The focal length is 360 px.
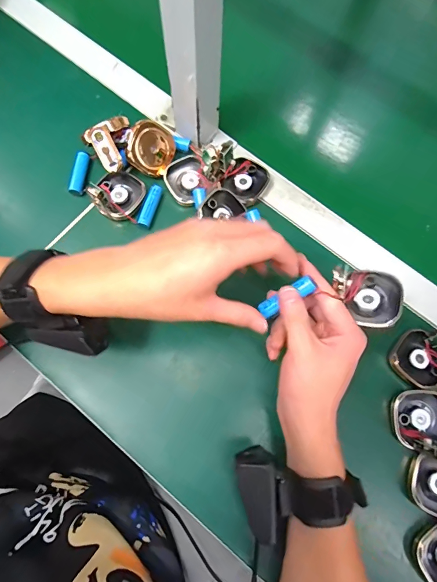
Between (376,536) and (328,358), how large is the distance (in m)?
0.195

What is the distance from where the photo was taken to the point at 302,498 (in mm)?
278

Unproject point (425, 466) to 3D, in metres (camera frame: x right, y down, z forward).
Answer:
(0.198, 0.168, 0.344)

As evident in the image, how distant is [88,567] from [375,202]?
960 mm

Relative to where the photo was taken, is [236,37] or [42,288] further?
[236,37]

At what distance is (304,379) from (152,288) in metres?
0.134

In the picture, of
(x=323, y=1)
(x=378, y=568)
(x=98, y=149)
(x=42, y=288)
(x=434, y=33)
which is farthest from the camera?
(x=434, y=33)

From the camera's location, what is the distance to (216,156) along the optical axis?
15.14 inches

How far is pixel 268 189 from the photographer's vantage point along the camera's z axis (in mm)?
422

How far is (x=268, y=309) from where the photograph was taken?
298 millimetres

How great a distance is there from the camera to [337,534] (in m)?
0.276

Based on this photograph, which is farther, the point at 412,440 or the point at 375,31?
the point at 375,31

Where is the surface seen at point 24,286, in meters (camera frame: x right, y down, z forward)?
(-0.137, -0.003, 0.254)

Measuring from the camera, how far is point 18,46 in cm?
47.3

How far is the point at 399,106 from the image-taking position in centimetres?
91.0

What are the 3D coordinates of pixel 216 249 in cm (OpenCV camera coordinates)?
(-0.1, -2.7, 24.1)

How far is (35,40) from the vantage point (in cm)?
48.1

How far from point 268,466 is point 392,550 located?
160mm

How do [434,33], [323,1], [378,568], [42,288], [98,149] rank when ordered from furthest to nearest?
1. [434,33]
2. [323,1]
3. [98,149]
4. [378,568]
5. [42,288]

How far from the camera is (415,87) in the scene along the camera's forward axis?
0.899 metres

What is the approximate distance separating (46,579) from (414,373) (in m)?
0.375

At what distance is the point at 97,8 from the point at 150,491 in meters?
0.742
